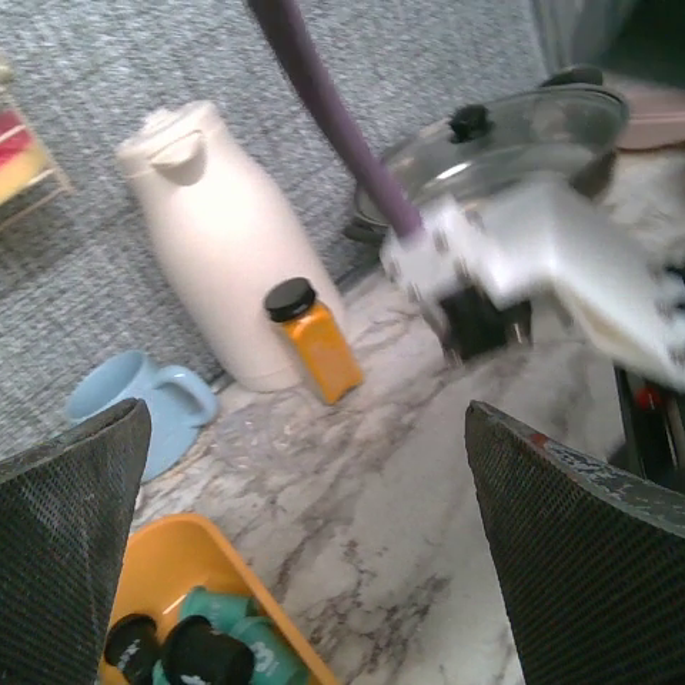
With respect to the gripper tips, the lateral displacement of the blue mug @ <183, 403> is 111 mm left.
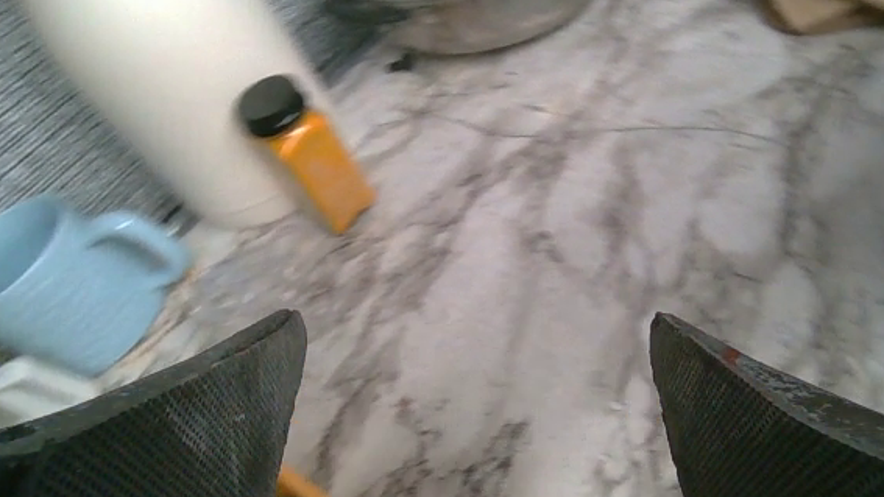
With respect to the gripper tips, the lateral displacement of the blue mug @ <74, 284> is 241 mm left.
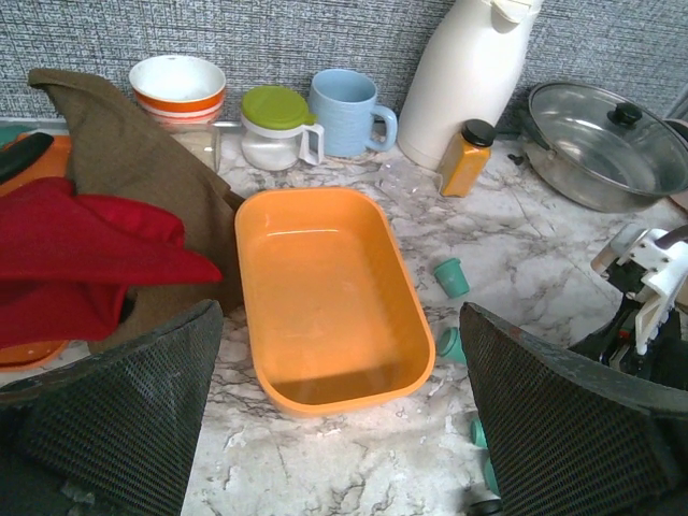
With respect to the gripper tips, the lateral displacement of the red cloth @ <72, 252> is 230 mm left.
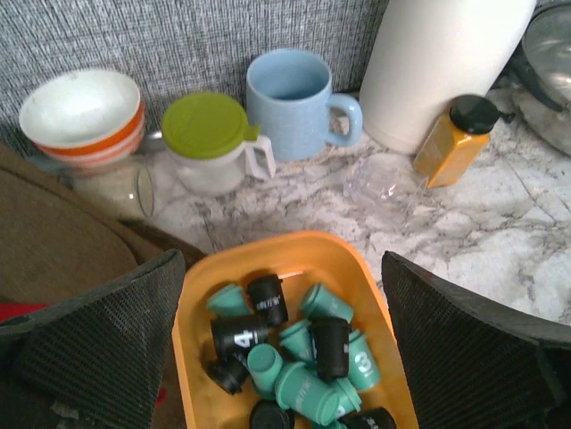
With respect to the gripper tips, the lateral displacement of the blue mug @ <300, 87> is 24 mm right.
